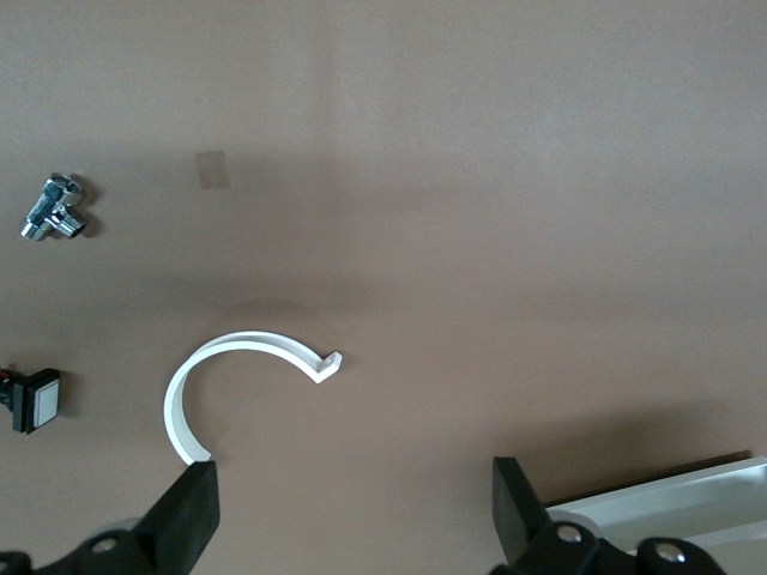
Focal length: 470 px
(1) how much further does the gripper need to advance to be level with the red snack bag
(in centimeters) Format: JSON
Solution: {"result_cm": null}
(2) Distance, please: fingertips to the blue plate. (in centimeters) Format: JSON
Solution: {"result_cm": null}
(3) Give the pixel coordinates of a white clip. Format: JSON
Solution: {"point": [205, 355]}
